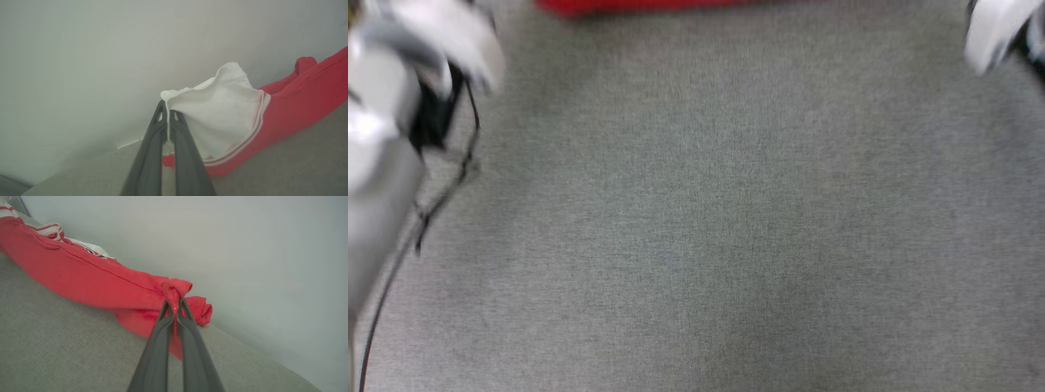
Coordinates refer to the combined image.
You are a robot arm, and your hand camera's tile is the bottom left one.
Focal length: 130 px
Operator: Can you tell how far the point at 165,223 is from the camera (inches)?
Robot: 13.2 inches
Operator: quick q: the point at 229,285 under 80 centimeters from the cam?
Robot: yes
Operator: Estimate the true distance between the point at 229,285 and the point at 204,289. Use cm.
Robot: 7.6 centimeters
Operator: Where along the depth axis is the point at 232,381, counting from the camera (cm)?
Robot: 19.9 centimeters
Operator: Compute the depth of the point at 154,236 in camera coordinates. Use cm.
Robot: 37.3 centimeters
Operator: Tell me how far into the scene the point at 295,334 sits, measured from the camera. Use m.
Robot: 0.350 meters
